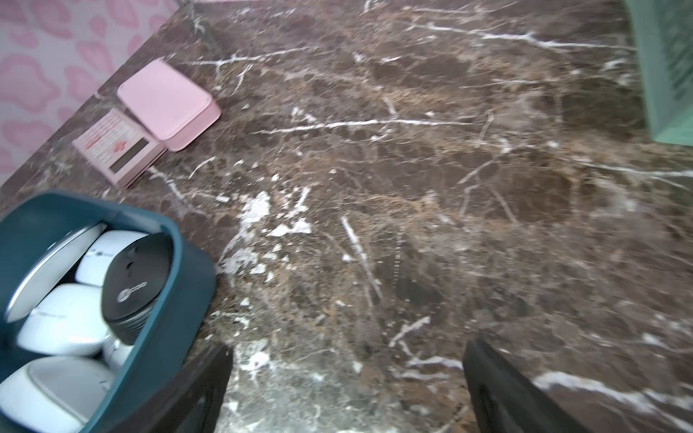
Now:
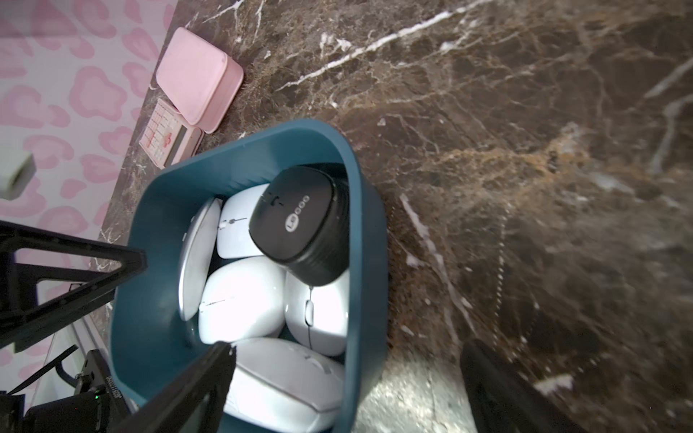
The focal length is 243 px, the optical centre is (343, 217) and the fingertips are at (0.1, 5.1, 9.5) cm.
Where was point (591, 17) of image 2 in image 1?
[440, 143]
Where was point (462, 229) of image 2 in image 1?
[378, 239]
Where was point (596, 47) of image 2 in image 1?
[442, 157]
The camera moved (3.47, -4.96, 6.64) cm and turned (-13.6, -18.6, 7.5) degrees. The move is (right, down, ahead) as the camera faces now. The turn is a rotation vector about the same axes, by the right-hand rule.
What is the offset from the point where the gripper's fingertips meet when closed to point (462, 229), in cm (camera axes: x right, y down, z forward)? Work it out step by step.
Same point in image 1: (378, 239)
Lens distortion: small
Without the rotation = (378, 239) rotated by (13.6, 18.6, -7.5) degrees = (466, 169)
Shift in y = 169 - 229 = -60 px
Pixels from centre = 169 - 217 = -48 px
Depth = (focal length * move down - pixels from centre * move ahead) / shift = (243 * (-4.96) - (-48) * 6.64) / (-60) = (-1205.28 - (-318.72)) / (-60) = -886.56 / (-60) = 14.8 cm
Right of the camera = (x - centre x) * depth / focal length = (462 - 343) * 14.8 / 243 = 7.2 cm
Down from the camera = (y - centre y) * depth / focal length = (229 - 217) * 14.8 / 243 = 0.7 cm
From the fingertips = (right, down, depth) - fingertips = (7.2, 0.7, 14.8) - (0.1, 5.1, 9.5) = (7.1, -4.4, 5.3) cm
If I closed now, would that point be between the fingertips? no
